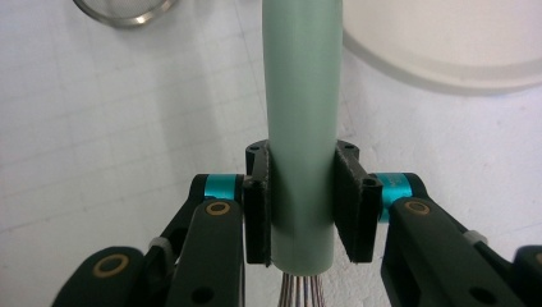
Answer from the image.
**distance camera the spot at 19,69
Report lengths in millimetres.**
177 millimetres

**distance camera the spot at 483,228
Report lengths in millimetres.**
153 millimetres

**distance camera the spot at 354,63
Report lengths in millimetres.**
165 millimetres

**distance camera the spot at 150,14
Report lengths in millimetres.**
165 millimetres

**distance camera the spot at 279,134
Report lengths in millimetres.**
90 millimetres

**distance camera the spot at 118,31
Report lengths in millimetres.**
176 millimetres

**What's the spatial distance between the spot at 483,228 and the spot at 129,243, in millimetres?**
202 millimetres

